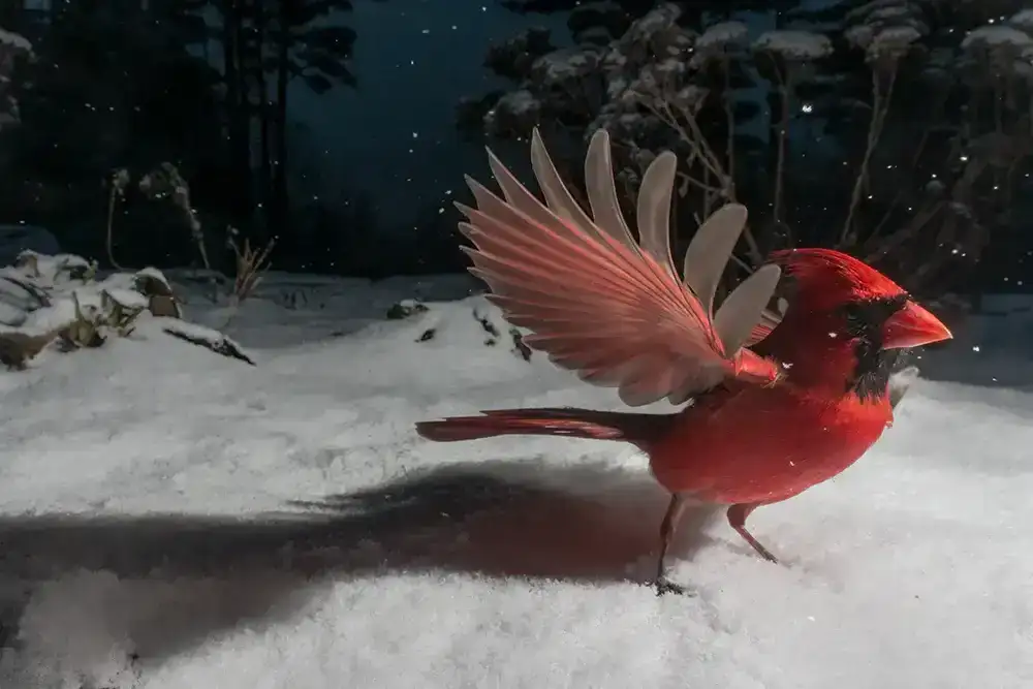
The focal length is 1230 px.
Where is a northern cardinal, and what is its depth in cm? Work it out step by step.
Position in the image: (685, 344)
Endpoints: (462, 228), (883, 427)
Size in the image = √((883 − 462)² + (427 − 228)²) = 466 px
Real size ≈ 16.5 cm
Depth = focal length × real size / size in the image = 1230 × 16.5 / 466 = 43.6 cm
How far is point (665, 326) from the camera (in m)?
0.41
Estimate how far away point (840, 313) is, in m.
0.44
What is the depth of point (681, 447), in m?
0.45
